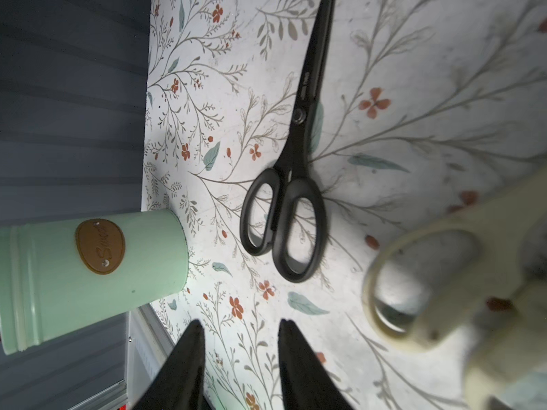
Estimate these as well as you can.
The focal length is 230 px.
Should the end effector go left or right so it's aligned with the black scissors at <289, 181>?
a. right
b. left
a
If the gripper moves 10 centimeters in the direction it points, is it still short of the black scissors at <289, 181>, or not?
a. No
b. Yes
a
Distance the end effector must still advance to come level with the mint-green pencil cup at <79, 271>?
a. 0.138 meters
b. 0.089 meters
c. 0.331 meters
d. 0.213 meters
b
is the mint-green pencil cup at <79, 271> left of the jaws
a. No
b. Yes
b
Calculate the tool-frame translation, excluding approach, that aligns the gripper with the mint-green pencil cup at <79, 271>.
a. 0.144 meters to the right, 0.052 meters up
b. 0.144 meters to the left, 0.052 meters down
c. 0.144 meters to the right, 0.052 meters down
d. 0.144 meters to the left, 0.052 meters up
b
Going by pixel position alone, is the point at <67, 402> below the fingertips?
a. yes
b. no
a
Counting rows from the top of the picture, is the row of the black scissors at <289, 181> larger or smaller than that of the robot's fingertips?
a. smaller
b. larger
a
